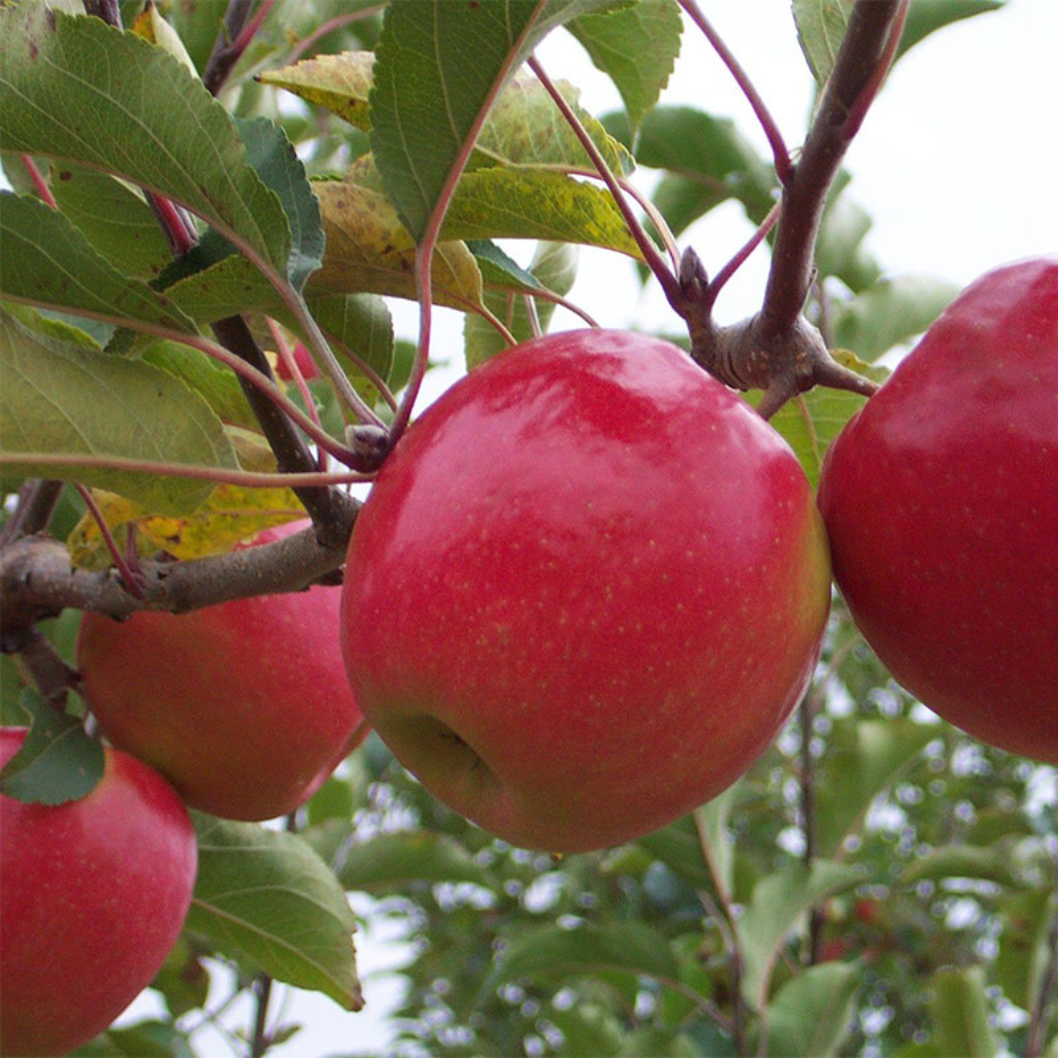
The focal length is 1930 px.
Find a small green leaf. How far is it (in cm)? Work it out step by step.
Pixel: (536, 209)
Edges: (451, 201), (623, 220)
Apparent size = sqrt((623 - 451)**2 + (220 - 201)**2) = 173 px
Physical size ~ 2.8 cm
Distance from the camera = focal length * physical size / apparent size = 1930 * 2.8 / 173 = 31.2 cm
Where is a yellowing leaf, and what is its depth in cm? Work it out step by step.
Pixel: (188, 530)
Edges: (66, 541), (302, 507)
Apparent size = sqrt((302 - 66)**2 + (541 - 507)**2) = 238 px
Physical size ~ 4.5 cm
Distance from the camera = focal length * physical size / apparent size = 1930 * 4.5 / 238 = 36.5 cm
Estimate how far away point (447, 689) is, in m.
0.271
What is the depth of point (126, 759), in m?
0.385
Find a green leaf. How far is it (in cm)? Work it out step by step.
Pixel: (501, 128)
Edges: (266, 73), (631, 158)
Apparent size = sqrt((631 - 266)**2 + (158 - 73)**2) = 375 px
Physical size ~ 6.4 cm
Distance from the camera = focal length * physical size / apparent size = 1930 * 6.4 / 375 = 32.9 cm
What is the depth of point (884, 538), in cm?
28.3
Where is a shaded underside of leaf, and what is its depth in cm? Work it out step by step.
Pixel: (275, 907)
Edges: (193, 815), (360, 1005)
Apparent size = sqrt((360 - 193)**2 + (1005 - 815)**2) = 253 px
Physical size ~ 5.4 cm
Distance from the camera = focal length * physical size / apparent size = 1930 * 5.4 / 253 = 41.2 cm
